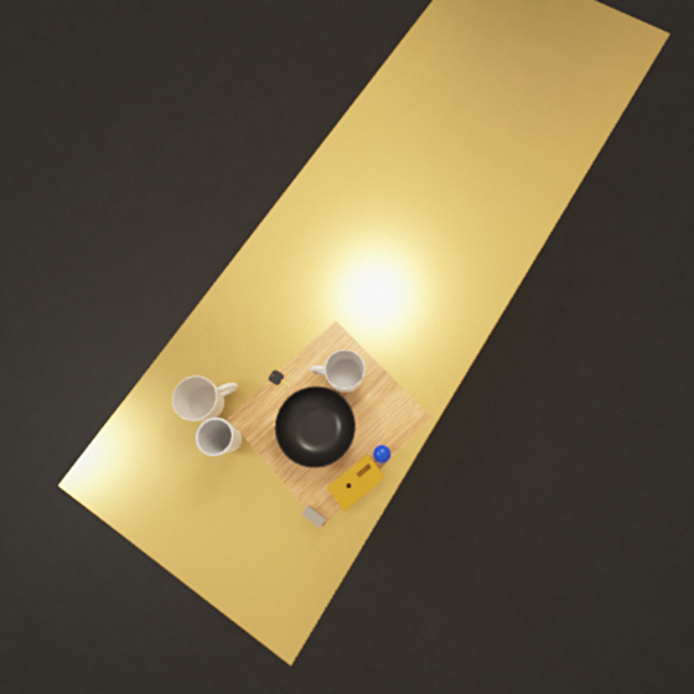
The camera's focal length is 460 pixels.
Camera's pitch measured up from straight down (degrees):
15 deg
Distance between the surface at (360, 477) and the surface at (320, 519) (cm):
10.9 centimetres
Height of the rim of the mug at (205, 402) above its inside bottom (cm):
7.2 centimetres
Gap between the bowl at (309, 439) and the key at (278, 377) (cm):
4.1 centimetres
